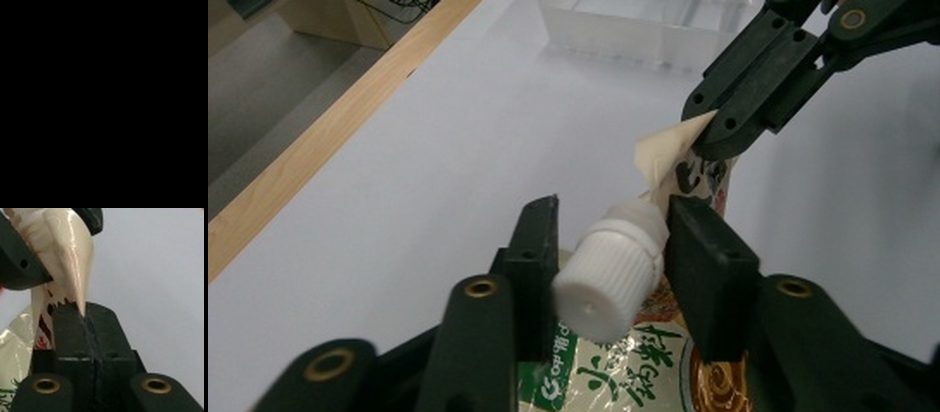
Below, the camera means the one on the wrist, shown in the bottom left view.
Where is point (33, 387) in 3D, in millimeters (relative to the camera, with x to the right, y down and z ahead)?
(-14, 16, 66)

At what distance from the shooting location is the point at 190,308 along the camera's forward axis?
35.0 centimetres

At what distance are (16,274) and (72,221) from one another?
0.072 feet

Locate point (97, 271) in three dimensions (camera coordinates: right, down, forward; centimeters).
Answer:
(-0.6, -4.1, 35.7)

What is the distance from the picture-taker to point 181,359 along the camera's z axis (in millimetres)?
308

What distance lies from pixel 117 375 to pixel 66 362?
0.46 inches

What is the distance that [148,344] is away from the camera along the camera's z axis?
31.1 cm

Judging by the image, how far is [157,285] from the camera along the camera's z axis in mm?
361

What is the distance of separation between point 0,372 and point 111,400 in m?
0.195

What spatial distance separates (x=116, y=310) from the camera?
32.8 centimetres

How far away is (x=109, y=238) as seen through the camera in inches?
15.53

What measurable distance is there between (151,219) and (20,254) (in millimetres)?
361

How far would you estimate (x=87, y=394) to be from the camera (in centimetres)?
7.8

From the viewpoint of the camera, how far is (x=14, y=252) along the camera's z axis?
0.095 m

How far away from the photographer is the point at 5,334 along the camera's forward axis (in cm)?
27.7

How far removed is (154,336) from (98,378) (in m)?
0.247

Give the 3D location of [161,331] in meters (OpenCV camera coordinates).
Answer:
(0.053, 0.020, 0.323)
